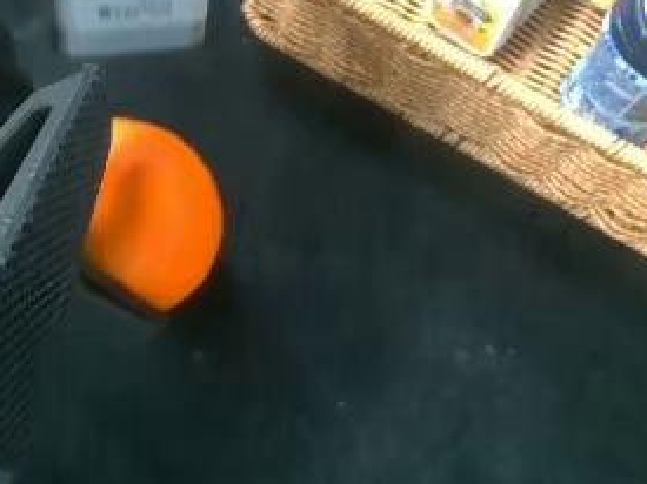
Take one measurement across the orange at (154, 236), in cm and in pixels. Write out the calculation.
Actual span ≈ 6.2 cm
Edges: (139, 305), (177, 135)
Span in pixels = √((177 - 139)² + (305 - 135)²) = 174 px
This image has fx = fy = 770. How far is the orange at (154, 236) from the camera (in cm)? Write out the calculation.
Distance = focal length × actual span / span in pixels = 770 × 6.2 / 174 = 27.4 cm
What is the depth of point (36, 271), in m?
0.099
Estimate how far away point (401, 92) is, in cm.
35.5
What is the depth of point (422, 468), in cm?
30.3
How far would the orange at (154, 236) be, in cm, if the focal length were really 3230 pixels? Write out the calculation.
Distance = focal length × actual span / span in pixels = 3230 × 6.2 / 174 = 115.1 cm
